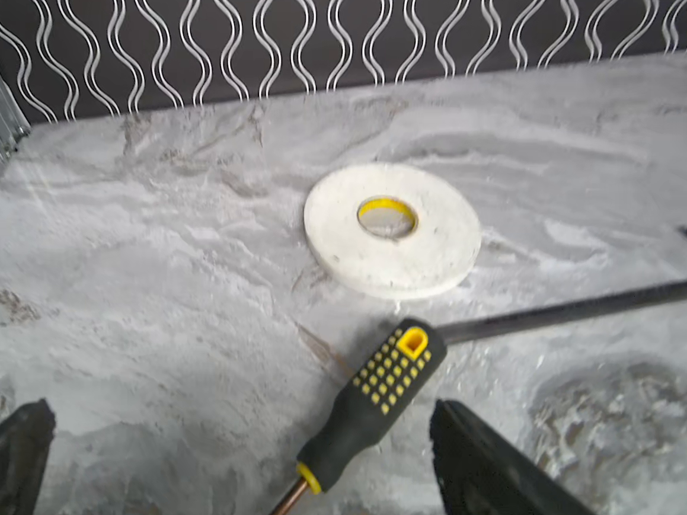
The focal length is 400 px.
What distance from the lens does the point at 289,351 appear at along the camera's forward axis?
0.784ft

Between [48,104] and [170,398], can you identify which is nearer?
[170,398]

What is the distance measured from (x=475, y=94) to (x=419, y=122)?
7.8 centimetres

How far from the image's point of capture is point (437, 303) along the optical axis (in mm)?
269

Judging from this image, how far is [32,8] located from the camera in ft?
1.08

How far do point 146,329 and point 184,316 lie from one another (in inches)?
0.96

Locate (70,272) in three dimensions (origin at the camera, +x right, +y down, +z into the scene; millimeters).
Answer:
(-199, 13, 257)

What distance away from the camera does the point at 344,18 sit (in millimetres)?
424

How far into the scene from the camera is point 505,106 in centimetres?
41.9

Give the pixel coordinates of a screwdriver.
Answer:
(374, 404)

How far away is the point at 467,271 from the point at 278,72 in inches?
12.05

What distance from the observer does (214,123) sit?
0.39 metres

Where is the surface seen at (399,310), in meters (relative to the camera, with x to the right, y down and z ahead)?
(0.030, 0.028, 0.263)

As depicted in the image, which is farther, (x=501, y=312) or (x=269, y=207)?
(x=269, y=207)

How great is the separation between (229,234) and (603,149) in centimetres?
31.1

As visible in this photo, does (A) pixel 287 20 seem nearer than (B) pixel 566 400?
No

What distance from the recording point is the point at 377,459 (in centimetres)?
21.1

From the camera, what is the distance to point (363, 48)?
17.81 inches
